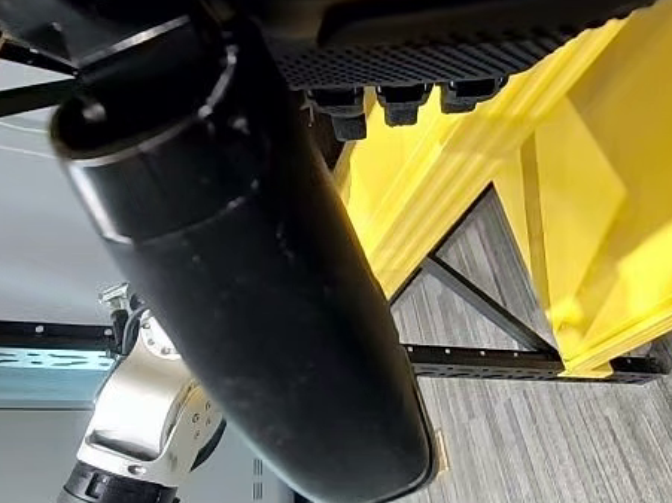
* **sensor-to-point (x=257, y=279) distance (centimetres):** 6.3
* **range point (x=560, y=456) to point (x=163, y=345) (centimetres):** 93.4
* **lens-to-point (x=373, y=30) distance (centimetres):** 6.0
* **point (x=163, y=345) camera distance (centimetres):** 27.6
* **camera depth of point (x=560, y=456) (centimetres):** 91.7
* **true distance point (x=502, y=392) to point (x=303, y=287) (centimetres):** 117.4
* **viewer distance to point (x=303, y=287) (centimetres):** 6.6
